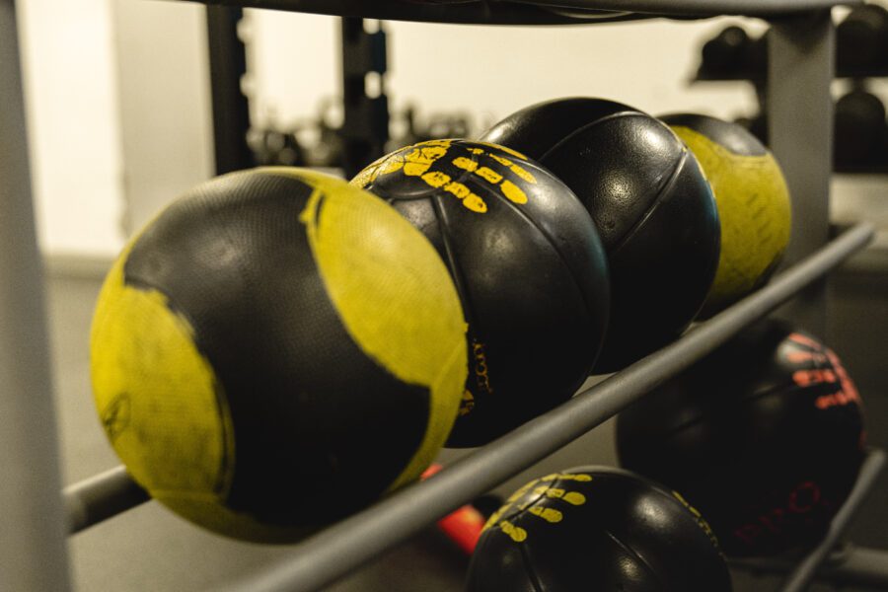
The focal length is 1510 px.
camera-to-medicine ball at (277, 354) distance ... 38.5 in
object width the medicine ball at (277, 354) ... 9.8 in
